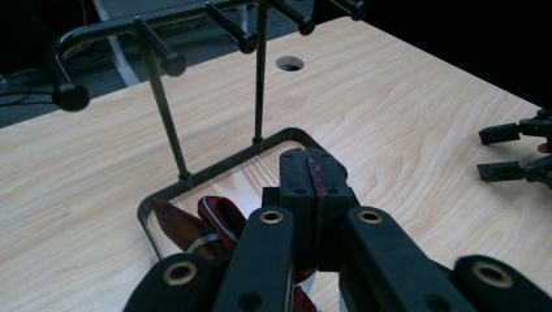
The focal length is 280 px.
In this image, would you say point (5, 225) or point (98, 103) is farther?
point (98, 103)

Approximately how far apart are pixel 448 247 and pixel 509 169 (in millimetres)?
120

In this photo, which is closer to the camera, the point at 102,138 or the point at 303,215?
the point at 303,215

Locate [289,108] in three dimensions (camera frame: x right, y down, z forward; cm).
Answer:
(1.9, -6.9, 41.1)

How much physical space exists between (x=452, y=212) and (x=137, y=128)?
0.39 metres

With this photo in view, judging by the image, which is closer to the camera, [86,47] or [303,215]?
[303,215]

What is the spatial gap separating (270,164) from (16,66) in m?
1.73

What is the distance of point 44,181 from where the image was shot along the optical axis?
1.012ft

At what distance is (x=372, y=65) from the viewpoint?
1.641ft

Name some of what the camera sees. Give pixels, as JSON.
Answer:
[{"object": "red fabric", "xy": [225, 217]}]

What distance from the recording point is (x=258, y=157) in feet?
1.10

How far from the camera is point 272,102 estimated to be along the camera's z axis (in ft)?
1.37

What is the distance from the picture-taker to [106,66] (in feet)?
5.15

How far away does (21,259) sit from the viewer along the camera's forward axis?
254 mm

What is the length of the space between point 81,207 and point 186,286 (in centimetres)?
30.2

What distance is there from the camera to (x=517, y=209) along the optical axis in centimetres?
31.4

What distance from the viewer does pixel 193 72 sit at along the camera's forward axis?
18.06 inches

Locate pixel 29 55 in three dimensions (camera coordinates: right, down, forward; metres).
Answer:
(-1.149, -0.471, 1.306)
